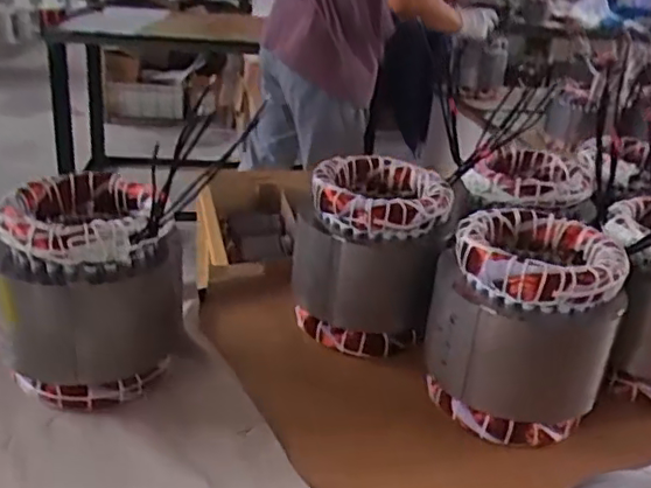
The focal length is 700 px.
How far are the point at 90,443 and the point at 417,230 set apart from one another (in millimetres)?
329

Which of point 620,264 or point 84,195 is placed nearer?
point 620,264

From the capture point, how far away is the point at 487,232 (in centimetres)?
60.3

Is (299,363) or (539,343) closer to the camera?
(539,343)

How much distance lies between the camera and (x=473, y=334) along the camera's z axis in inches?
21.29

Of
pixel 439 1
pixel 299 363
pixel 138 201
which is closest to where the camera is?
pixel 138 201

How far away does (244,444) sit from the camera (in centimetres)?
54.7

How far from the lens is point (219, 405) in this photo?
59.0cm

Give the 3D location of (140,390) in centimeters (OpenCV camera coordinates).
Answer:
(-15.7, 12.4, 59.3)

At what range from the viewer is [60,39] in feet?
8.266

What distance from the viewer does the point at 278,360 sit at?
0.657 metres

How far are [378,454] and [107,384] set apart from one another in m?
0.225

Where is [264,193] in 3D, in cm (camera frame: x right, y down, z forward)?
(-19.6, -16.3, 223.4)

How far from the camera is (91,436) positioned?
54.3 centimetres

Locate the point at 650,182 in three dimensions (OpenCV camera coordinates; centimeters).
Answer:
(36.0, -6.8, 77.3)

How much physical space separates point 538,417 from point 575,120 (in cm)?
120.6

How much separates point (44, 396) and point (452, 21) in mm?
1792

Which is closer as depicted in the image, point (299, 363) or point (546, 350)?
point (546, 350)

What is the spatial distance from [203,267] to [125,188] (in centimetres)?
175.9

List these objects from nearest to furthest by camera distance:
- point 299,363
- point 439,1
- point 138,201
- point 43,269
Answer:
point 43,269
point 138,201
point 299,363
point 439,1

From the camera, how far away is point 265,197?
88.59 inches

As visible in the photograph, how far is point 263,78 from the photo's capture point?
234.2 centimetres

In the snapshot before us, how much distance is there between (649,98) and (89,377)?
1.577 meters
